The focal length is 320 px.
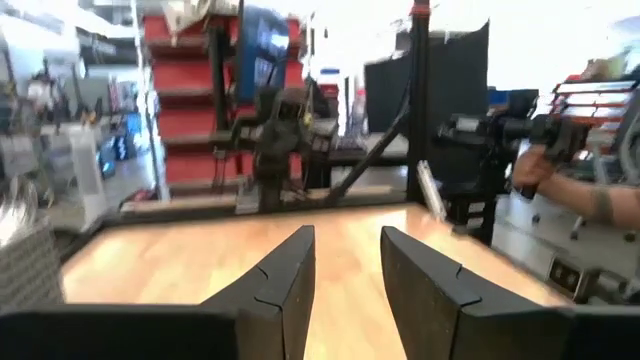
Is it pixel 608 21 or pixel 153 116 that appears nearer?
pixel 153 116

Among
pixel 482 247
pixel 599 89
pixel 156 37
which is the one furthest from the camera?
pixel 599 89

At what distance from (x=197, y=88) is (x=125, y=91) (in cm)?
304.5

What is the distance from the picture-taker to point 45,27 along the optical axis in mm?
3889

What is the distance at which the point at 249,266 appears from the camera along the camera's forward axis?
52.5 cm

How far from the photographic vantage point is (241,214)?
752mm

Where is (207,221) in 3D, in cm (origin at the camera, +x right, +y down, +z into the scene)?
(-25.9, 8.6, 72.7)

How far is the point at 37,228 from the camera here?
0.357 m

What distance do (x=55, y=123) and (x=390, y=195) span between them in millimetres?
4748

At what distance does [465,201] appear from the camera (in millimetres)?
846

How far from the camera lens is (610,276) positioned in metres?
2.013

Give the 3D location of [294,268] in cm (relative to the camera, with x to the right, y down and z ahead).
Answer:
(-0.6, 1.9, 7.1)

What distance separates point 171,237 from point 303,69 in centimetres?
214.0

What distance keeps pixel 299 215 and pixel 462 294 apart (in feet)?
2.297

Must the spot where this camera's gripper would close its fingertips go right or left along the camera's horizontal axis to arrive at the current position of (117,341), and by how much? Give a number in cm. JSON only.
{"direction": "left", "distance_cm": 3.3}

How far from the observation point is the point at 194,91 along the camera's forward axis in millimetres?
2280

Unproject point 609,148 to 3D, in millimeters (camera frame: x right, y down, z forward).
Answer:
(2372, -289, 2651)

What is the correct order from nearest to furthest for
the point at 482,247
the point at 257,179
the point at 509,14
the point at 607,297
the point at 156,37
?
the point at 607,297
the point at 482,247
the point at 257,179
the point at 156,37
the point at 509,14

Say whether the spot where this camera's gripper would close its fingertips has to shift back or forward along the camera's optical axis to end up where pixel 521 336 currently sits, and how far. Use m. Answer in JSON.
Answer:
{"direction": "back", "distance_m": 0.064}

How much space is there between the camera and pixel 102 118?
4.431 metres

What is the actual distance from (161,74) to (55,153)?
9.194 feet

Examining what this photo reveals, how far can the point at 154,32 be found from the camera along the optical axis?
2131 mm

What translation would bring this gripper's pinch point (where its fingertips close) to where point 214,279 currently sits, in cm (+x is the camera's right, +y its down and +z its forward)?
(-17.4, 12.6, 37.9)

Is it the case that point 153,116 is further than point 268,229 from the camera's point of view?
Yes

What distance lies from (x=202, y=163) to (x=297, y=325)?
8.346ft

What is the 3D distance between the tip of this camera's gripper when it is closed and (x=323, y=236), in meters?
0.535
